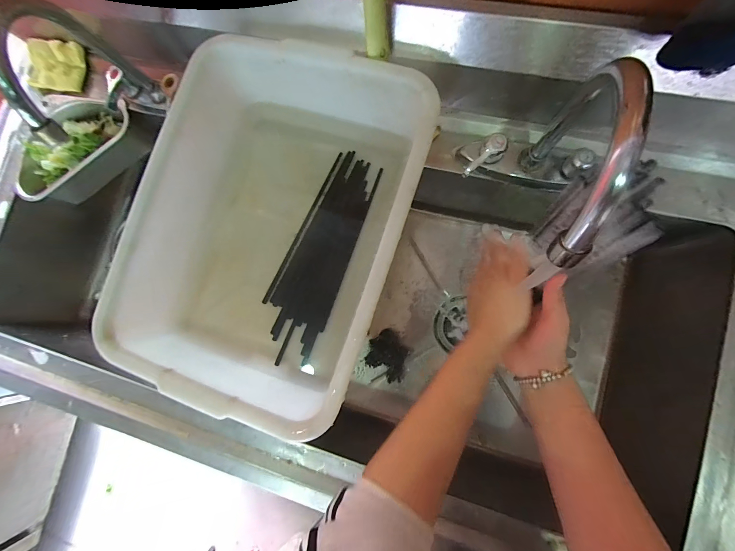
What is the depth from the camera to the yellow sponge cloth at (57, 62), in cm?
51.4
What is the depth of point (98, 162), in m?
0.511
